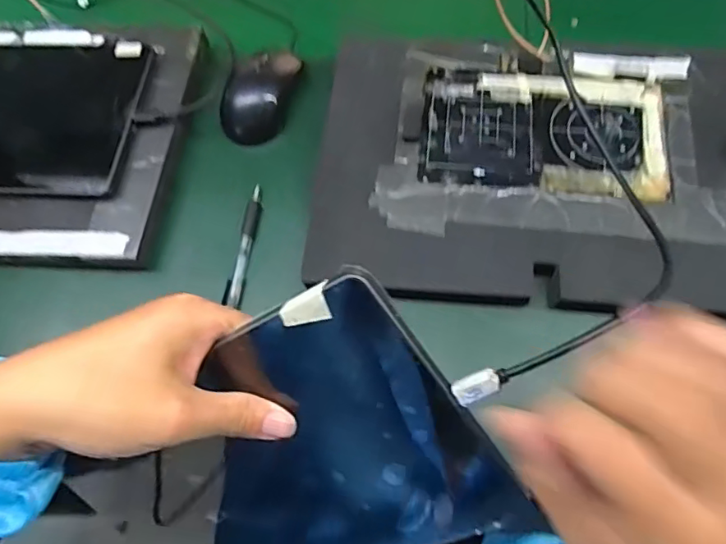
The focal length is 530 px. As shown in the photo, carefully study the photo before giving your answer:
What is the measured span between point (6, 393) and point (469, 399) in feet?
0.689

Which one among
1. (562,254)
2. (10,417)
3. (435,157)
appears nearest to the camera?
(10,417)

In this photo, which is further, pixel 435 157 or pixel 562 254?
pixel 435 157

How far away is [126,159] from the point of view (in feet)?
1.581

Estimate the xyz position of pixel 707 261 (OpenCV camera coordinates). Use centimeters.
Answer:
(26.9, -0.8, 40.0)

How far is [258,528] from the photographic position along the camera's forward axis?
1.445 ft

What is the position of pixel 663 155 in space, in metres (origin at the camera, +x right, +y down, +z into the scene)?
(0.256, -0.099, 0.431)

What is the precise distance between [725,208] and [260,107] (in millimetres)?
415

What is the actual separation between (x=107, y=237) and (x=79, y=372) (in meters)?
0.243

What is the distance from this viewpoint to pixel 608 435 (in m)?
0.192

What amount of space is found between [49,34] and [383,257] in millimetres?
415

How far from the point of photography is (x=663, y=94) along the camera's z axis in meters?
0.451

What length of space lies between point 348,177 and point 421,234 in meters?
0.082

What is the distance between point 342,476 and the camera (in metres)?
0.435

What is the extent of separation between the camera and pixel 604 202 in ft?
1.385

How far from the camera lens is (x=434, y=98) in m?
0.478

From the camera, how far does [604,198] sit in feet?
1.392

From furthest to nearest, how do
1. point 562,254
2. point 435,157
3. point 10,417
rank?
point 435,157
point 562,254
point 10,417

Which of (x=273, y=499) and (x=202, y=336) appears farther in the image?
(x=273, y=499)

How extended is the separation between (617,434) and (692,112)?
38.1 centimetres

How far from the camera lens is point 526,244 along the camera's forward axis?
41.9cm

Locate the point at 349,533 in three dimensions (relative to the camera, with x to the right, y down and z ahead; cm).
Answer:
(-0.9, 19.9, 42.0)
